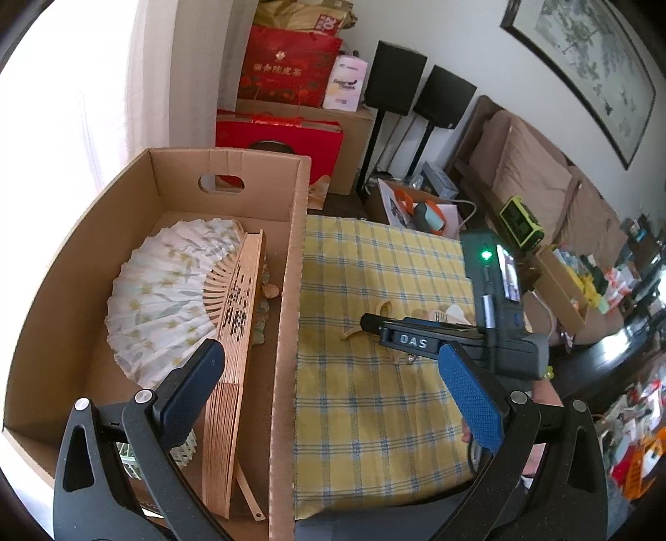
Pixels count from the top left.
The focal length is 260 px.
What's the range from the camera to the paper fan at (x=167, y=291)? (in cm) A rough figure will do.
Approximately 24 centimeters
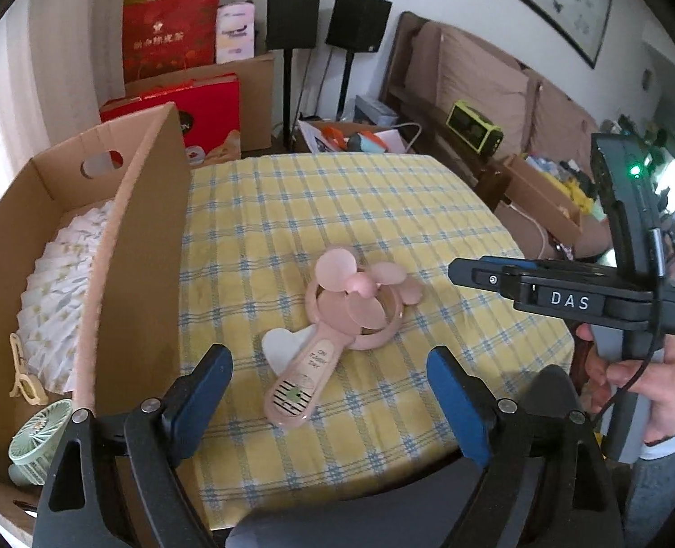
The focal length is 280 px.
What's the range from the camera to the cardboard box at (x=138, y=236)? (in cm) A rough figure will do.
Approximately 14 centimeters
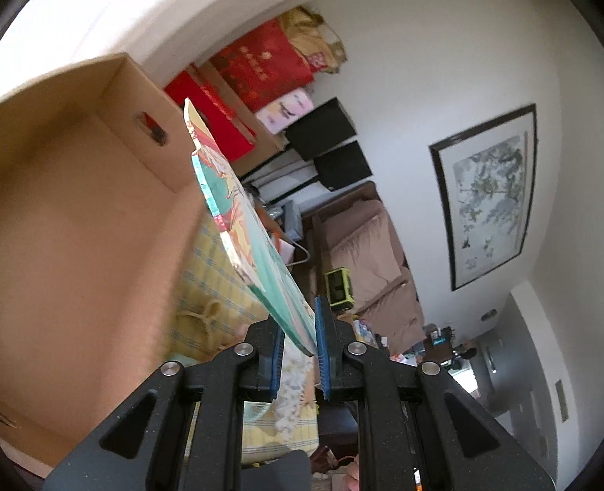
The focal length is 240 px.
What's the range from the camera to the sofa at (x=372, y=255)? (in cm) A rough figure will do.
Approximately 121 centimeters
